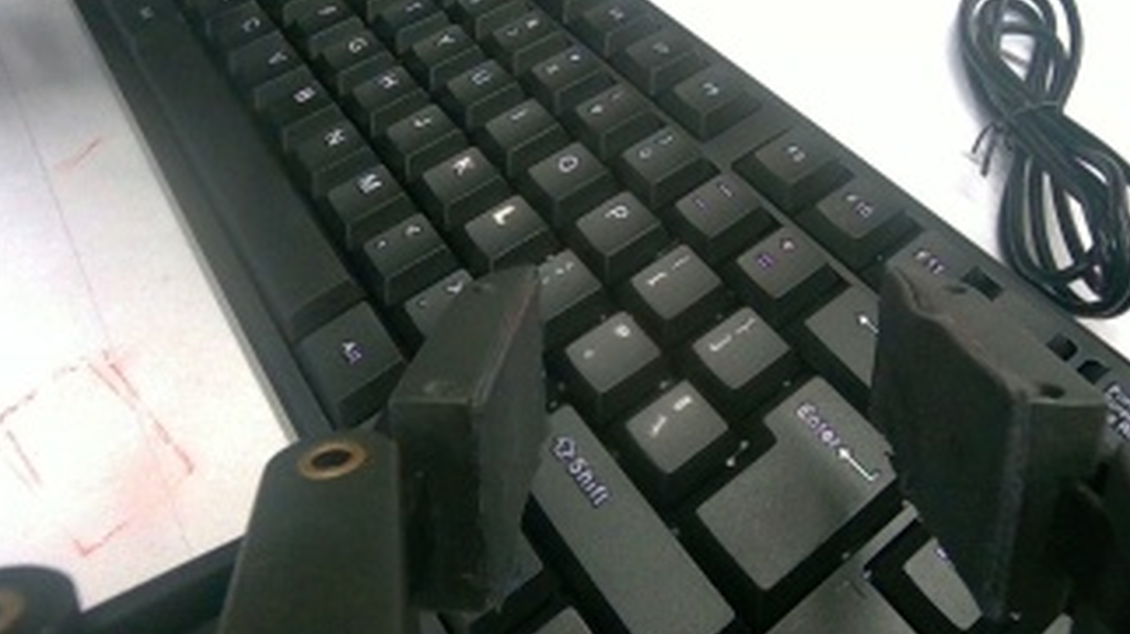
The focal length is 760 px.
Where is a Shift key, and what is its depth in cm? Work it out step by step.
Location: (652, 604)
Endpoints: (575, 591), (660, 523)
Span in pixels = sqrt((660 - 575)**2 + (591 - 523)**2) = 109 px
Actual span ~ 1.7 cm
Depth = focal length * actual span / span in pixels = 760 * 1.7 / 109 = 11.9 cm
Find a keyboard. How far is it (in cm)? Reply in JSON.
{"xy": [428, 106], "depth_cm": 18.1}
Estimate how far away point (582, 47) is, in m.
0.200
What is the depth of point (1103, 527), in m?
0.066
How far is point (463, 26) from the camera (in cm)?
20.7
